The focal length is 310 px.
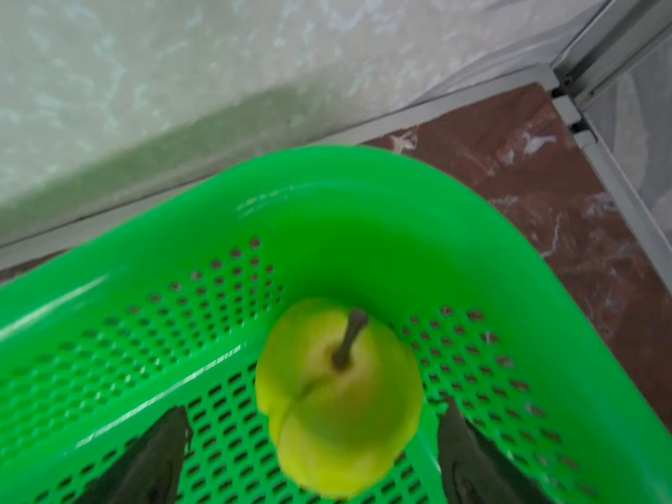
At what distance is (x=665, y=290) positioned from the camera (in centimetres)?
19.1

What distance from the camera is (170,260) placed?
90 millimetres

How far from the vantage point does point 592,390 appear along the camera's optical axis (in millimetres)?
83

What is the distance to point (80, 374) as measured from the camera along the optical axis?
109mm

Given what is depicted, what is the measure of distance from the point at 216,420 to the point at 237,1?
18.3cm

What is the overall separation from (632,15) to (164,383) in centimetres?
34.6

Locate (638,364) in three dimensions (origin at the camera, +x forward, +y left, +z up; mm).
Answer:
(180, -159, -55)

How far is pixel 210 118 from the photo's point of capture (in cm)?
17.0

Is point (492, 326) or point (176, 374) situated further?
point (176, 374)

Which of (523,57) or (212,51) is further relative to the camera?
(523,57)

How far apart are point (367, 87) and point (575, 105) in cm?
16.5

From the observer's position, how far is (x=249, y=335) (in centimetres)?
16.2

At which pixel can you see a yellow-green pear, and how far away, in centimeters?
(336, 396), 11.4 centimeters

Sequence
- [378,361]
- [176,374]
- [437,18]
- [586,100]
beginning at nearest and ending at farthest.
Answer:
[378,361] < [176,374] < [437,18] < [586,100]

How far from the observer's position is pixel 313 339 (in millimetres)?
120

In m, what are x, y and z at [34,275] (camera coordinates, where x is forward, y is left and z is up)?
(0.079, 0.084, -0.006)

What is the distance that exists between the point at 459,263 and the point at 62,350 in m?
0.13

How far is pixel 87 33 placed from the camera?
0.11 metres
